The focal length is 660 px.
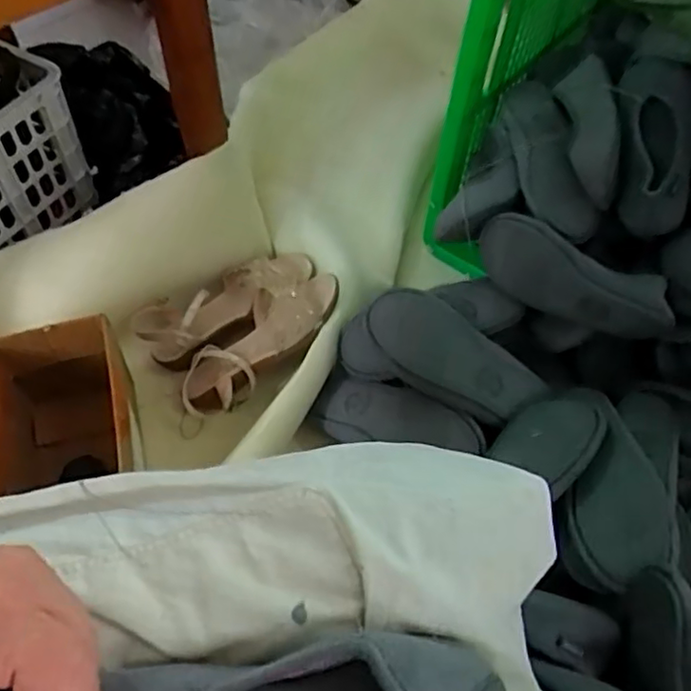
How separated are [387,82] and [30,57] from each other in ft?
2.06

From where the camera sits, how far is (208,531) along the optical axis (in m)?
0.33

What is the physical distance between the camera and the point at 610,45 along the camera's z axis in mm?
903

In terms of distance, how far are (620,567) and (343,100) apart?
2.900 feet

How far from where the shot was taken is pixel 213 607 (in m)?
0.31

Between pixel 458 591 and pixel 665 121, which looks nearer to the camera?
pixel 458 591

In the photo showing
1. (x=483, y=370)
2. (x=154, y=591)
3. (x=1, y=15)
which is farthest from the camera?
(x=483, y=370)

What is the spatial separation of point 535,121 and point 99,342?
0.60 meters

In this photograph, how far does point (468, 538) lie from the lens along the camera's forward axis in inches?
13.36

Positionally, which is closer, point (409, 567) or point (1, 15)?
point (409, 567)

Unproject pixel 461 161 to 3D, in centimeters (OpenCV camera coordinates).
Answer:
(16.0, -25.2, 90.0)

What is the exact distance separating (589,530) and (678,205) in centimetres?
36.7

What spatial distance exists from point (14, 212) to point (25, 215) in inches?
0.73

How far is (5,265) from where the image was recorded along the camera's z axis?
817 mm

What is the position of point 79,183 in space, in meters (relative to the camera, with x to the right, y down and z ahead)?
(-0.378, -0.230, 0.931)

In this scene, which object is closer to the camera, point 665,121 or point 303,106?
point 665,121

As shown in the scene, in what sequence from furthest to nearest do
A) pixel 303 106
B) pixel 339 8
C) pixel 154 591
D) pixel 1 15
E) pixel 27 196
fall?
pixel 339 8, pixel 303 106, pixel 27 196, pixel 1 15, pixel 154 591

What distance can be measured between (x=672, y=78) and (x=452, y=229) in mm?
344

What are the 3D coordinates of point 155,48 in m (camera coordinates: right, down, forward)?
(-0.310, -0.483, 1.067)

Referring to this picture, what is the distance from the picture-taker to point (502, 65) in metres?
0.82

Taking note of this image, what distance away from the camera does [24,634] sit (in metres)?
0.23

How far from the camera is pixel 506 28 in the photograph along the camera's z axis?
776 millimetres

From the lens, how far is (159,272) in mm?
886
